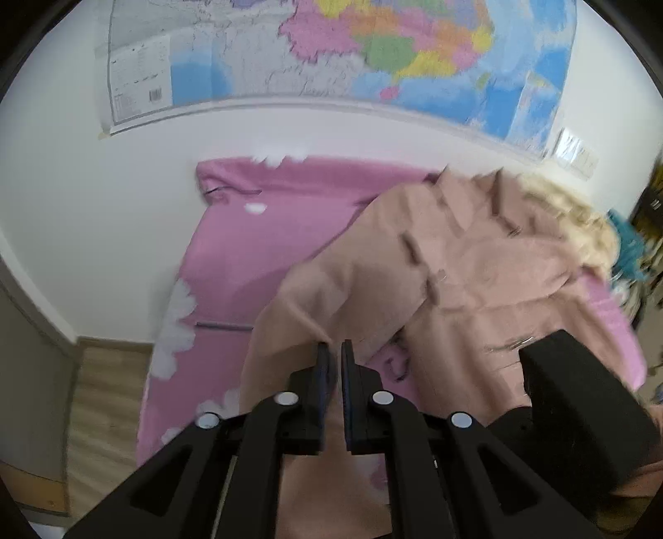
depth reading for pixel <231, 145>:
0.369 m
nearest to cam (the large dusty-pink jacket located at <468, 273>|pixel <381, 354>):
Pixel <381, 354>
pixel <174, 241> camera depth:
0.505 m
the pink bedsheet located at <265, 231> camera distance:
0.324 m
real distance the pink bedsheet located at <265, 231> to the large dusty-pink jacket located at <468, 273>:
0.267 m
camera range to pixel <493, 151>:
0.400 m
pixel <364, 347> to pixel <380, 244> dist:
0.125 m
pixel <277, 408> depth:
0.070 m
